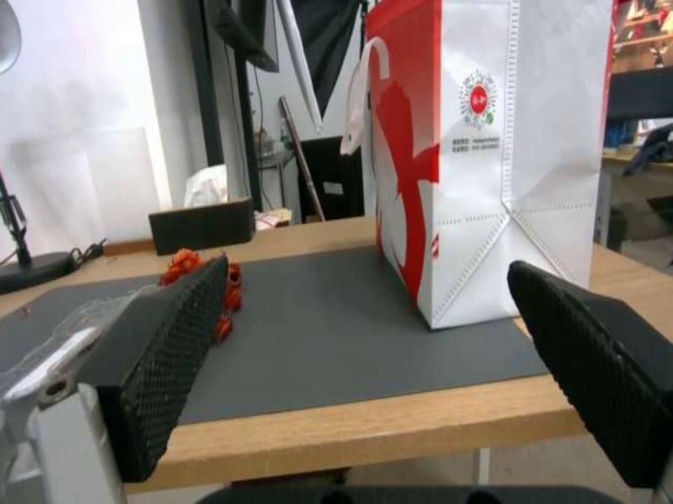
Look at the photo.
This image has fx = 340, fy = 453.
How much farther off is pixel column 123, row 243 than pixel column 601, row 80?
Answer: Roughly 515mm
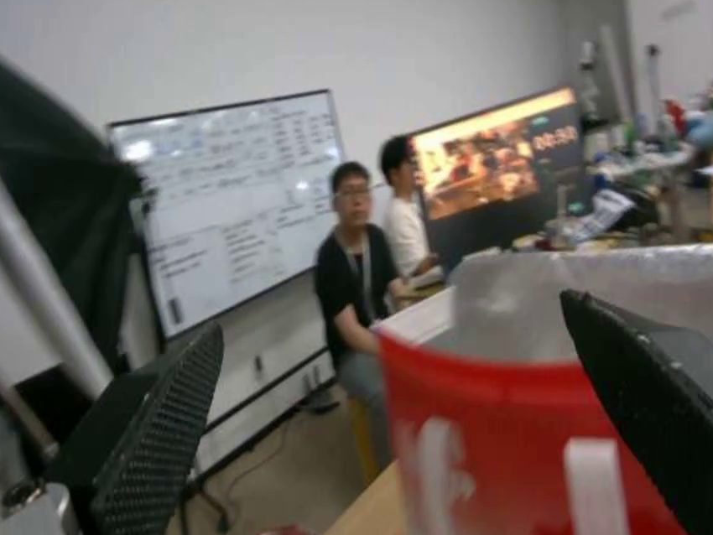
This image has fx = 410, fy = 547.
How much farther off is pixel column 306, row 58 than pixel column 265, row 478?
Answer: Roughly 654mm
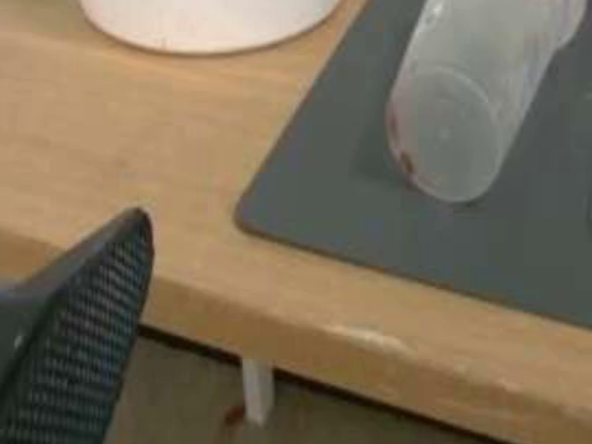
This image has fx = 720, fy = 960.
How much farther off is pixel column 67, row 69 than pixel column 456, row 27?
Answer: Roughly 118mm
